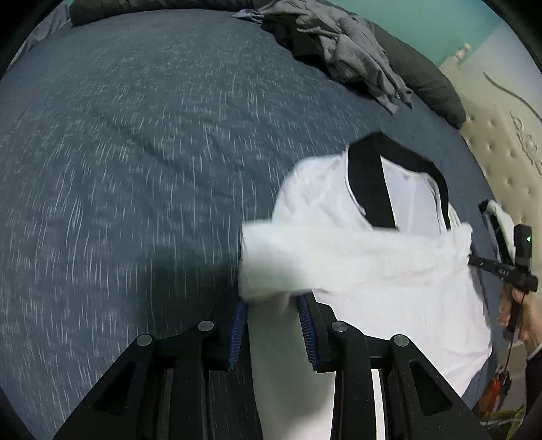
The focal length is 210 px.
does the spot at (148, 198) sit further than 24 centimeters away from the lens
no

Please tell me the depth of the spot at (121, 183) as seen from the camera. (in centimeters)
approx. 10.5 centimeters

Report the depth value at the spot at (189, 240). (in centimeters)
approx. 11.1 centimeters

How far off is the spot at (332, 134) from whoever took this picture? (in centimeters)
approx. 20.0 centimeters

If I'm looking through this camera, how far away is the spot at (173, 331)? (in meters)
approx. 0.090 meters

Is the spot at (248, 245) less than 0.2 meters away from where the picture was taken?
yes

